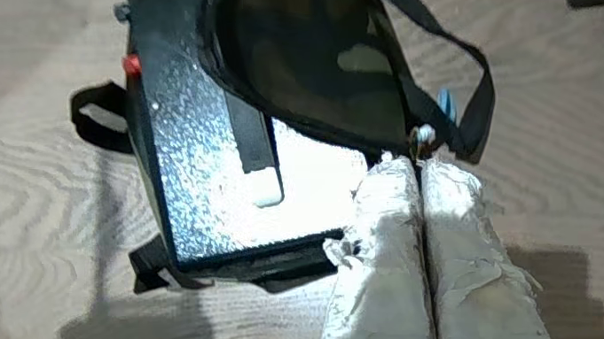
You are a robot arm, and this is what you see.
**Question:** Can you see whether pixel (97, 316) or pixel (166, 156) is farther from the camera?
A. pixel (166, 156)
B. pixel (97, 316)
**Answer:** B.

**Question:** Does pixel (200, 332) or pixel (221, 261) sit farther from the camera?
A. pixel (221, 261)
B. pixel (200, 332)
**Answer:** B.

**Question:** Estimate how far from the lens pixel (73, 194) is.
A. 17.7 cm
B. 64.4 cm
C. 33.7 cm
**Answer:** B.

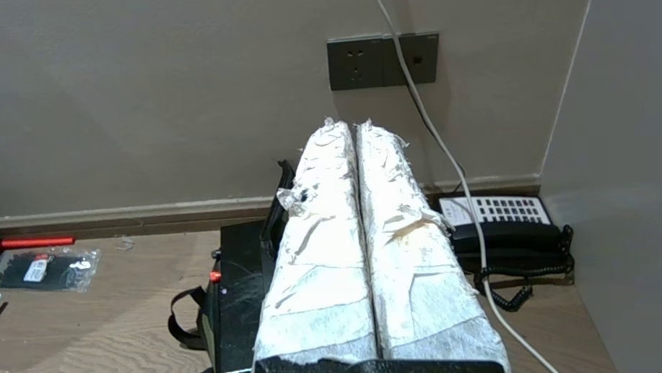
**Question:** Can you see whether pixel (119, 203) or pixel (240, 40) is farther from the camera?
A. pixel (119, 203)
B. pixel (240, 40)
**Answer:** A.

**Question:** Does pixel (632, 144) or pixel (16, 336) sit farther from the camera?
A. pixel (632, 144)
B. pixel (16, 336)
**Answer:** B.

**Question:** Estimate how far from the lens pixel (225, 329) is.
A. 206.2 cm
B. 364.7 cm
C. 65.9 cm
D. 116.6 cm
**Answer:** C.

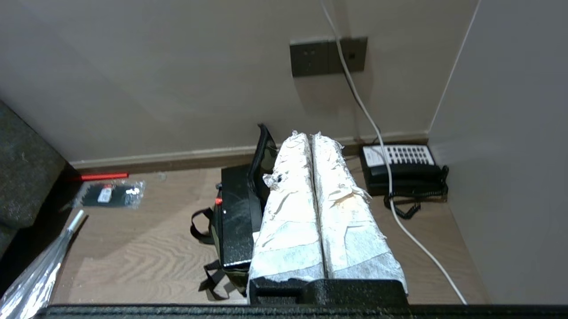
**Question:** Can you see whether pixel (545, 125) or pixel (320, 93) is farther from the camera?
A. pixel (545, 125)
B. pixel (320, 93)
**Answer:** B.

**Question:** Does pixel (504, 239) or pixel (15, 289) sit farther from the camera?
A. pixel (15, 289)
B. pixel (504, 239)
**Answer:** A.

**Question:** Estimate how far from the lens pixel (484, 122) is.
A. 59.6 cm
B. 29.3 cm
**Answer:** A.

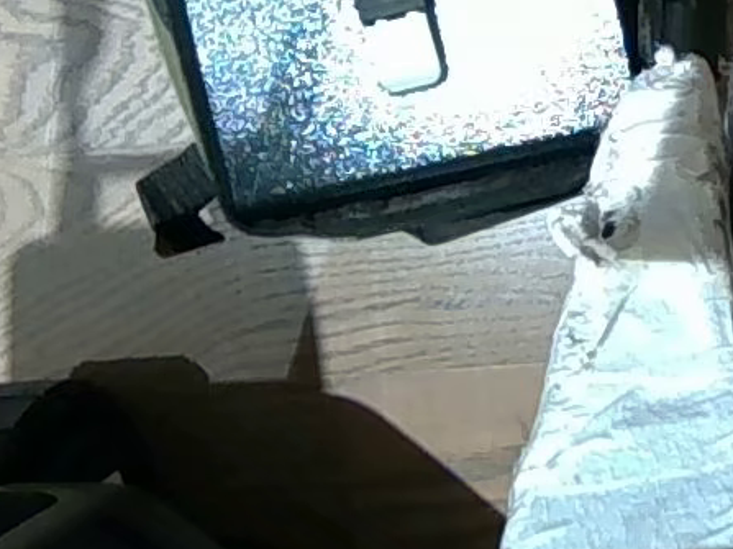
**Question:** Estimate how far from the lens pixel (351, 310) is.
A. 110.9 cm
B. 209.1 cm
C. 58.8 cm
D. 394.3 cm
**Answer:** C.

